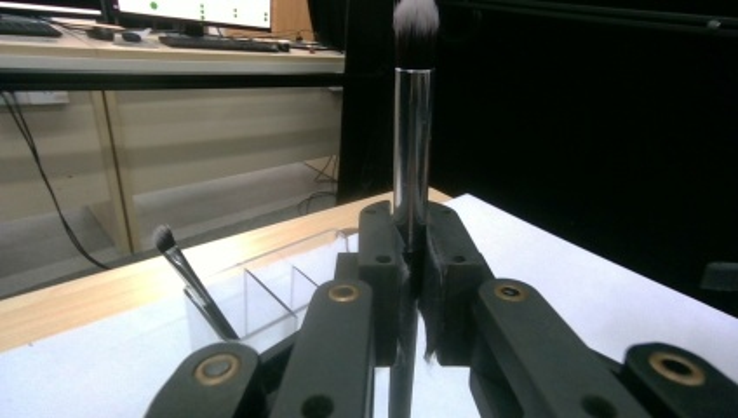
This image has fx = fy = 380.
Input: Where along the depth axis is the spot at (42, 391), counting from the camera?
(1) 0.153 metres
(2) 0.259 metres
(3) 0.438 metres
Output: 2
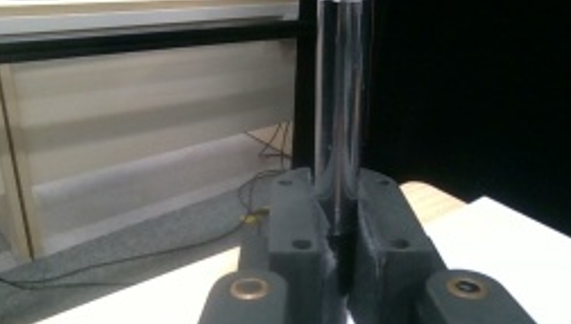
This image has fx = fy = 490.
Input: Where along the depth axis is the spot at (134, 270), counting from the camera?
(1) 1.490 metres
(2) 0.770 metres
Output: 1
